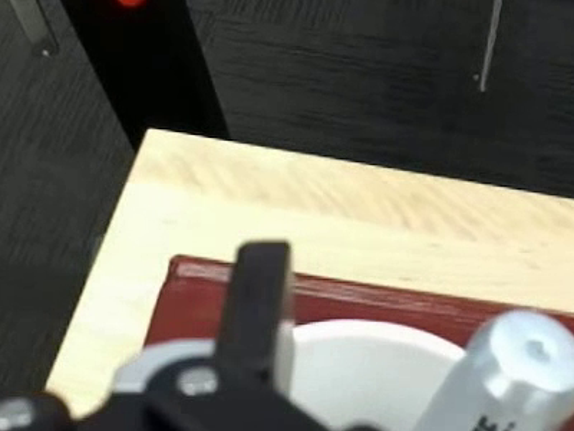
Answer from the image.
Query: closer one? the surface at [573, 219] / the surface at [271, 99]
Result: The surface at [573, 219].
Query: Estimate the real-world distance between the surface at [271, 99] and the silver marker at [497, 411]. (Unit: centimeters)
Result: 131 cm.
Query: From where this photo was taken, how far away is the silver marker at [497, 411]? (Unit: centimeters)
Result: 17 cm.
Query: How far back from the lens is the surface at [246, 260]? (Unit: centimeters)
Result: 15 cm.
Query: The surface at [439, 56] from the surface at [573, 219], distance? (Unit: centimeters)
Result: 112 cm.
